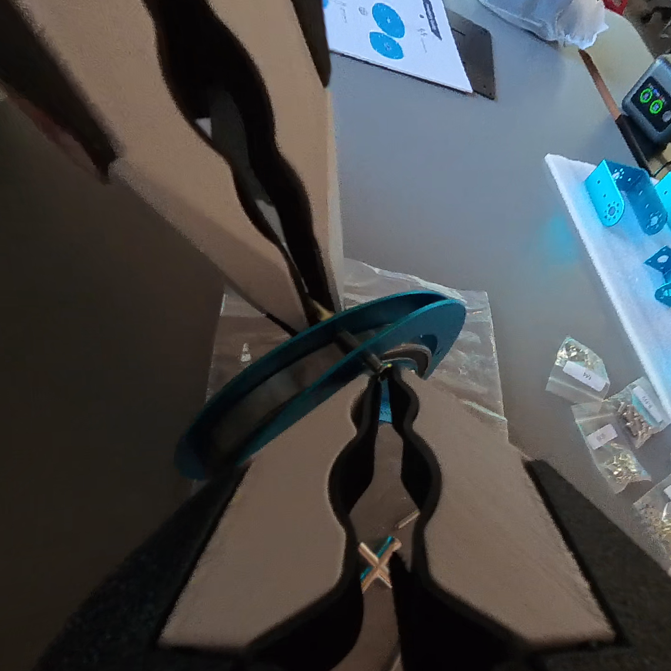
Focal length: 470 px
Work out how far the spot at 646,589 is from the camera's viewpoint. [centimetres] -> 5.9
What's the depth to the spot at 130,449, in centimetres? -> 21.6
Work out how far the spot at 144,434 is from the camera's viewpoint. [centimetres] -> 22.2
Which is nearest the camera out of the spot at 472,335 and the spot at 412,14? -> spot at 472,335
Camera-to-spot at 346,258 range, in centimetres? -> 32.1
